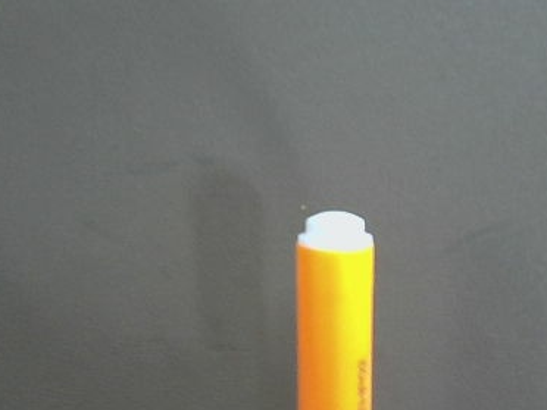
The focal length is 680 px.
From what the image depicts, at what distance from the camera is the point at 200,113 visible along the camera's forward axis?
0.180m

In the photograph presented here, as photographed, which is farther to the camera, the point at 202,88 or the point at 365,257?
the point at 202,88

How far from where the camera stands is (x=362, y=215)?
7.12 inches

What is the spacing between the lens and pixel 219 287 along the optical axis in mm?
182

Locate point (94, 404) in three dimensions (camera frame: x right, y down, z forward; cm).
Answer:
(-4.7, 5.3, 18.4)

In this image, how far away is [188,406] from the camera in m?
0.184

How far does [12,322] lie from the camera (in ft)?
0.600

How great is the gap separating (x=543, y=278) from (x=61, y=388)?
0.432 feet

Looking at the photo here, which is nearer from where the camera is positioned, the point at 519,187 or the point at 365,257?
the point at 365,257

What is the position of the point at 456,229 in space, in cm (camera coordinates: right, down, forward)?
(4.9, 0.7, 18.1)

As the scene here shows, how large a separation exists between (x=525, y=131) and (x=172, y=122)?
93mm

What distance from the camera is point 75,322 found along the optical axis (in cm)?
18.3

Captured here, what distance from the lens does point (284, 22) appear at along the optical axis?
0.584ft

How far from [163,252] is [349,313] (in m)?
0.069

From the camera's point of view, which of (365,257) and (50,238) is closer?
(365,257)

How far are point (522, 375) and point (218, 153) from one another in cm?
10.1

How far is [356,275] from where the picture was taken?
12.8cm

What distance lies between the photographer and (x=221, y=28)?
0.585 ft

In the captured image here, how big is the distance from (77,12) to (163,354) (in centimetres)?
9.3

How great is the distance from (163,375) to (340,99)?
0.087 m

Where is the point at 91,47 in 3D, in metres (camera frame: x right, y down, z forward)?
(-0.047, -0.041, 0.179)
